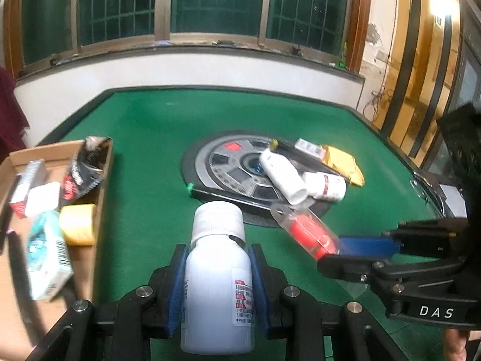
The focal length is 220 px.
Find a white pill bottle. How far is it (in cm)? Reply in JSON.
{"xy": [217, 288], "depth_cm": 8.5}
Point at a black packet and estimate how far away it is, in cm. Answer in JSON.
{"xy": [87, 169], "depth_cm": 19.2}
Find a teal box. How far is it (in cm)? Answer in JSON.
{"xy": [46, 260], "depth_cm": 13.3}
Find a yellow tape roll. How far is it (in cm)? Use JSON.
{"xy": [78, 227], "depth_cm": 16.2}
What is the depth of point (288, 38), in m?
1.09
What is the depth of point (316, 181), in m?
0.24
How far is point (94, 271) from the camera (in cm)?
14.3
